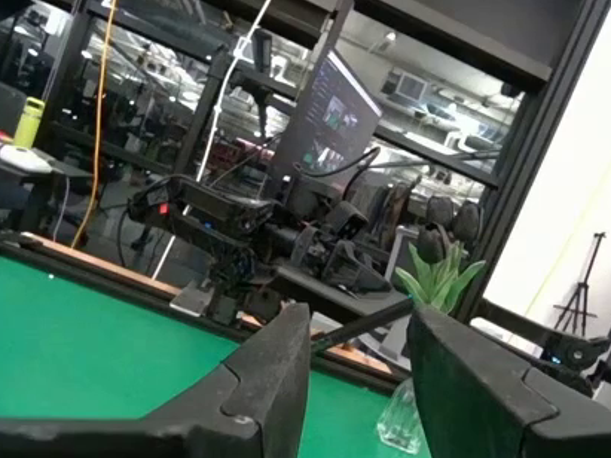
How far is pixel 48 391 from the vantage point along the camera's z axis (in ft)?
1.520

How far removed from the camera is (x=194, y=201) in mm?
800

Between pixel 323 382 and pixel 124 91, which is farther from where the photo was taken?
pixel 124 91

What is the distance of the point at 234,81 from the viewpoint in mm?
1449

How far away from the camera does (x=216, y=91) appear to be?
130.4cm

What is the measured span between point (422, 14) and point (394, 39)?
12.34 inches

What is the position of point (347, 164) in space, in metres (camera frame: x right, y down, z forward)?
(0.152, -0.234, 1.761)

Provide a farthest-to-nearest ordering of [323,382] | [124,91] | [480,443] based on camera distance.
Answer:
[124,91]
[323,382]
[480,443]

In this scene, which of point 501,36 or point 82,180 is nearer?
point 82,180

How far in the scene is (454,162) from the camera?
3465 millimetres

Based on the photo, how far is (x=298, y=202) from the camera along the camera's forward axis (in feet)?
2.415

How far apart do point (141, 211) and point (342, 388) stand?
460mm

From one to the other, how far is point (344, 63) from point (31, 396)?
3.802 feet

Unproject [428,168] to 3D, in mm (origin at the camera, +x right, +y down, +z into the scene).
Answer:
(905, -440, 3527)

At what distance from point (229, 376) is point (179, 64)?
3.851 meters

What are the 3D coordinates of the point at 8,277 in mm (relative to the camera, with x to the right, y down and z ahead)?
(-419, 68, 684)

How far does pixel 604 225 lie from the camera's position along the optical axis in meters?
3.113

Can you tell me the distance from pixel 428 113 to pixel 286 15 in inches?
48.41

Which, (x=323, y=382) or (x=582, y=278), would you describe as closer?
(x=323, y=382)

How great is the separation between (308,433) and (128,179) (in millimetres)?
3407

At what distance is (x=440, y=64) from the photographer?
342.1 centimetres

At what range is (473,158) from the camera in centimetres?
349.5

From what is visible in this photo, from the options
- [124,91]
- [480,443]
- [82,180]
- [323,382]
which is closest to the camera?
[480,443]
